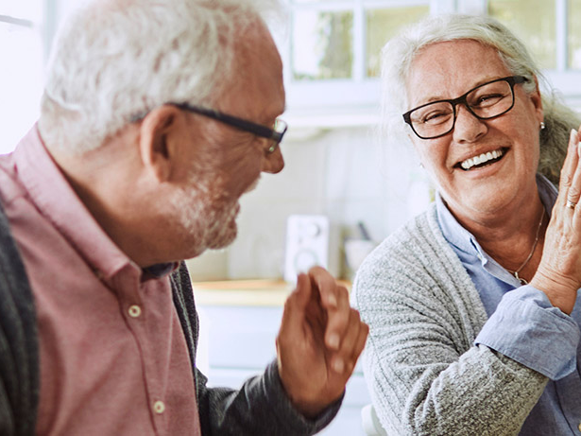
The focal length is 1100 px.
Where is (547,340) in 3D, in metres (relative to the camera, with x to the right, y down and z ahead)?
(0.30, 0.14, 1.27)

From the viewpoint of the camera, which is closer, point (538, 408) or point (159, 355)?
point (159, 355)

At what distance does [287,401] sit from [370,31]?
2186mm

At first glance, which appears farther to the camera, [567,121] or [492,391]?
[567,121]

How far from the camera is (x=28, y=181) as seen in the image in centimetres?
85

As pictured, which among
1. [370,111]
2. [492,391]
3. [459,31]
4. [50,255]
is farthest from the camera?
[370,111]

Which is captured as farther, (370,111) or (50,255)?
(370,111)

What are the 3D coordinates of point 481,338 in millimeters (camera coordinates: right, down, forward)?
(229, 144, 1307)

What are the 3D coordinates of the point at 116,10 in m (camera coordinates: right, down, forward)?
(-0.13, -0.16, 0.85)

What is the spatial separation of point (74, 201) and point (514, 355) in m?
0.62

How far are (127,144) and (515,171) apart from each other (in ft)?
2.57

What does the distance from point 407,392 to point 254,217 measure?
231 cm

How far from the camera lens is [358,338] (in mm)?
1051

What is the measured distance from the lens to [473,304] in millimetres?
1461

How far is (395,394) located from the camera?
137 cm

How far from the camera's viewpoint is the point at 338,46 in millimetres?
3189

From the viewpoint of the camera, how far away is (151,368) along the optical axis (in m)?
0.88

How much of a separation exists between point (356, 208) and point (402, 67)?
6.29ft

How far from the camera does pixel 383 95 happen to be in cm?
164

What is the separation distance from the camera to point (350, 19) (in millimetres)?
3165

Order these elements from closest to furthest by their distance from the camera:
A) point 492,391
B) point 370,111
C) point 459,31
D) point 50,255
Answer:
point 50,255 → point 492,391 → point 459,31 → point 370,111

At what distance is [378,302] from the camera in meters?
1.44

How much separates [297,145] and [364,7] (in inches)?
23.3
